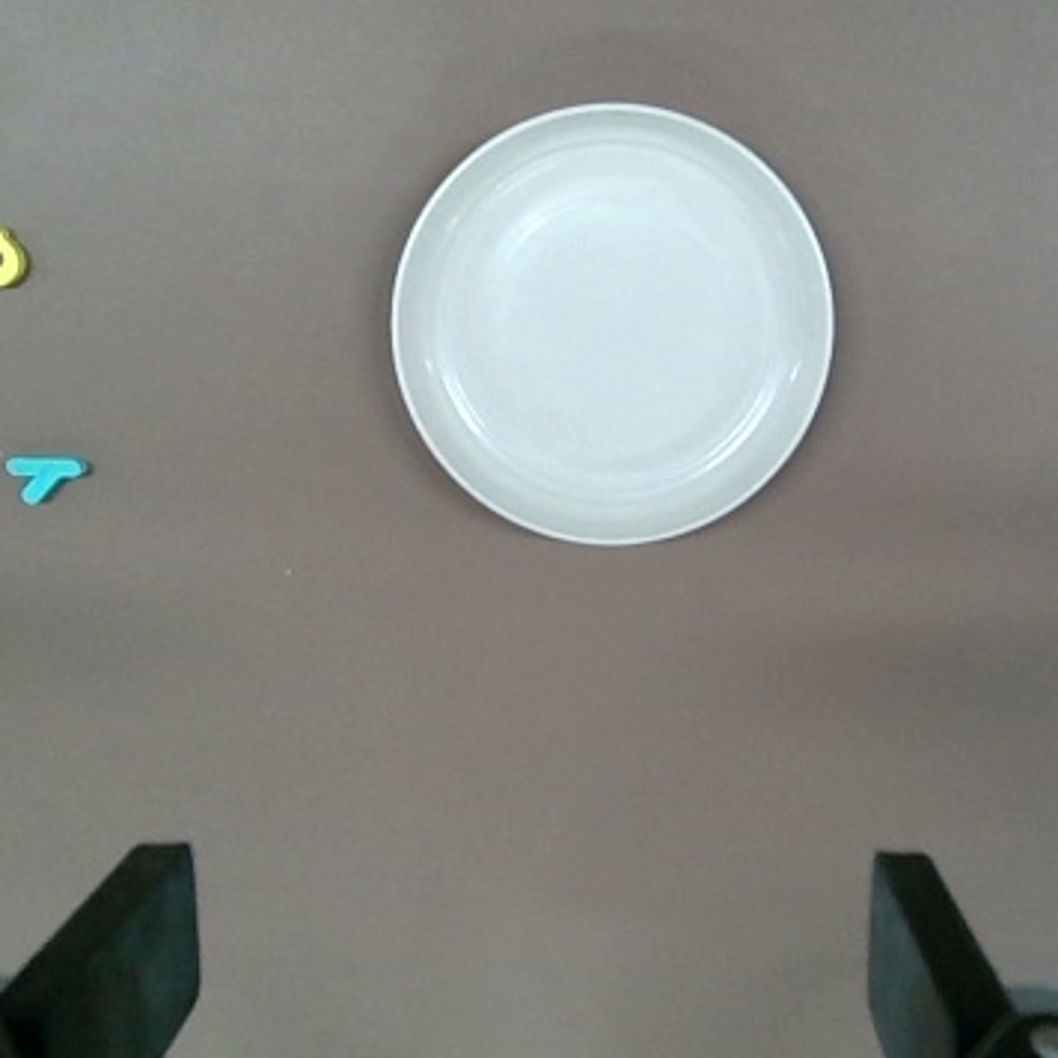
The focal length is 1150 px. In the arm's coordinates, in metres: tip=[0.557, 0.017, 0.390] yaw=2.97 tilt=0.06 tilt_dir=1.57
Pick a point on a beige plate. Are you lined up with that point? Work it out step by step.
Beige plate: pixel (616, 325)
Spot straight below the gripper: (580, 442)
Error right in the picture ≈ 0.018 m
Error up in the picture ≈ 0.055 m
Picture right, in the arm's axes = (cos(yaw), sin(yaw)) = (cos(2.97), sin(2.97)) = (-0.985, 0.171)
Picture up, in the arm's axes = (-sin(yaw), cos(yaw)) = (-0.171, -0.985)
Move = error right · picture right + error up · picture up = 0.018 · (-0.985, 0.171) + 0.055 · (-0.171, -0.985) = (-0.027, -0.051) m
Target = tip + move = (0.557, 0.017) + (-0.027, -0.051) = (0.530, -0.034) m
Length of the move = √((-0.027)² + (-0.051)²) = 0.058 m
Lined up (within 0.02 m)? 0.058 ≥ 0.02, so no
